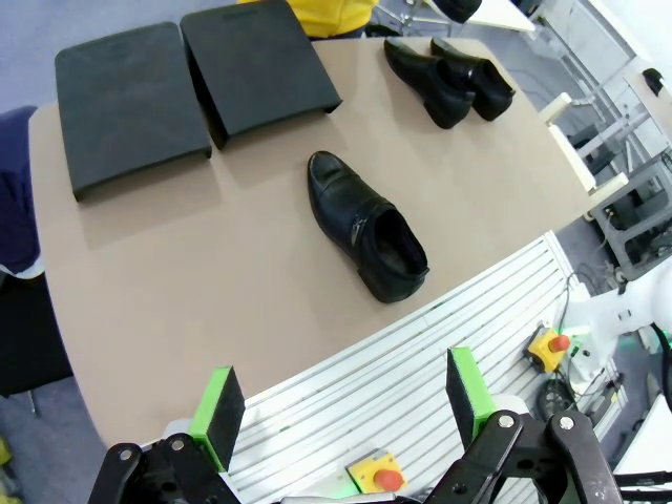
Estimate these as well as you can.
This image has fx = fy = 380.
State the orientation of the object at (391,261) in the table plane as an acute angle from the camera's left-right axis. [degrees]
55 deg
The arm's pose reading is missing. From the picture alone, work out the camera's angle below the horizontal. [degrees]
62 deg
